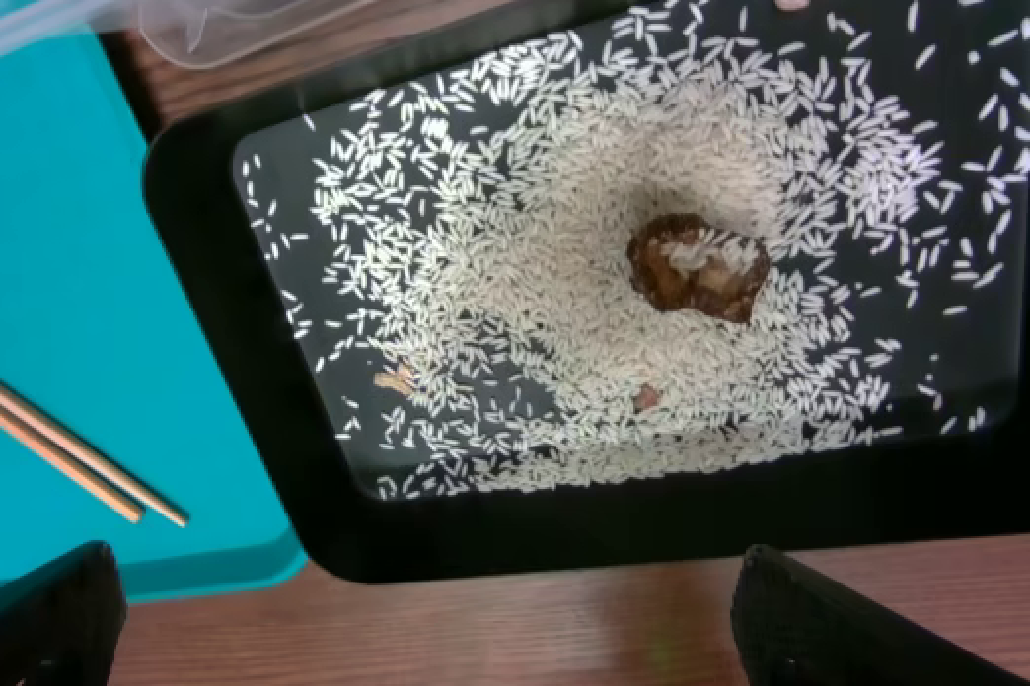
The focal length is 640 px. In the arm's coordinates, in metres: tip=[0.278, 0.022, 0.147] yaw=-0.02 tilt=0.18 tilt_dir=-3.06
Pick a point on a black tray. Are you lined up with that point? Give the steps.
Black tray: at (957, 485)
Going straight down, the gripper lands at: (502, 262)
Error right in the image ≈ 0.161 m
Error up in the image ≈ -0.065 m
Image right, in the arm's axes = (cos(yaw), sin(yaw)) = (cos(-0.02), sin(-0.02)) = (1.000, -0.020)
Image up, in the arm's axes = (-sin(yaw), cos(yaw)) = (0.020, 1.000)
Move = error right × image right + error up × image up = 0.161 × (1.000, -0.020) + (-0.065) × (0.020, 1.000) = (0.160, -0.068) m
Target = tip + move = (0.278, 0.022) + (0.160, -0.068) = (0.438, -0.046) m
Distance to move = √(0.160² + (-0.068)²) = 0.174 m
Lined up (within 0.02 m)? 0.174 ≥ 0.02, so no
